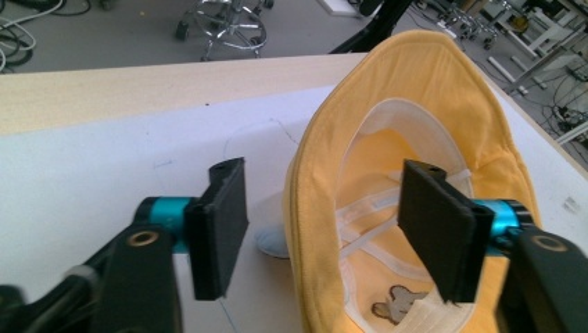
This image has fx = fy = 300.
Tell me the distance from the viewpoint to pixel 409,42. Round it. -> 17 centimeters
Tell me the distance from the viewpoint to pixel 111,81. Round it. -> 26 centimeters
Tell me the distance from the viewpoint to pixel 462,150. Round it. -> 23 centimeters
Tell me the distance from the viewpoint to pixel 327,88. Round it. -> 35 centimeters
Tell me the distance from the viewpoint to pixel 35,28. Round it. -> 101 centimeters
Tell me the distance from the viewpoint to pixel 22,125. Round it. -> 21 centimeters
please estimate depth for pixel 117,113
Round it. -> 24 centimeters
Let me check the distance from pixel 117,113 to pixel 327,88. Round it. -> 22 centimeters
